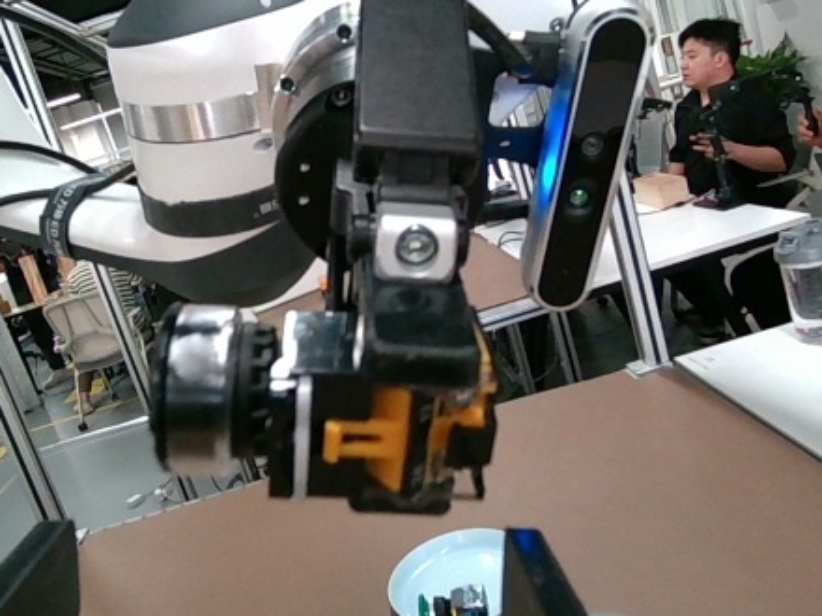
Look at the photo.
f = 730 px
<question>How big is the gap between the gripper tips and the orange switch @ column 367, row 432? Don't use digits.</question>
<answer>Thirty-three millimetres.</answer>
